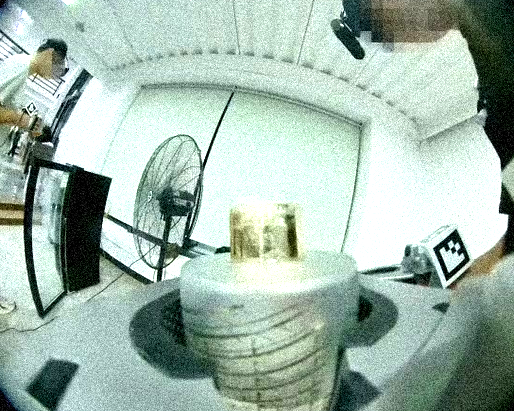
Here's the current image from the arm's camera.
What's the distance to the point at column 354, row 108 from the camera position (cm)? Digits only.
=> 124
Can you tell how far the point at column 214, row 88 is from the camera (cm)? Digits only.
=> 155
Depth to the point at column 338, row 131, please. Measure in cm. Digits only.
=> 147
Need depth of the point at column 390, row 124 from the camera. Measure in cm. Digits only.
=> 124
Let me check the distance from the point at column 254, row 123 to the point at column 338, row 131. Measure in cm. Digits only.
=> 105
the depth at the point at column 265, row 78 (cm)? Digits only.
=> 130
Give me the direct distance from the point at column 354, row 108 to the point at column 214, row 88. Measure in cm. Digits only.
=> 183
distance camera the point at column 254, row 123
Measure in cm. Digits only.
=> 152
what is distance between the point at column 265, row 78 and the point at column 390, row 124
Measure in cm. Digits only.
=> 172
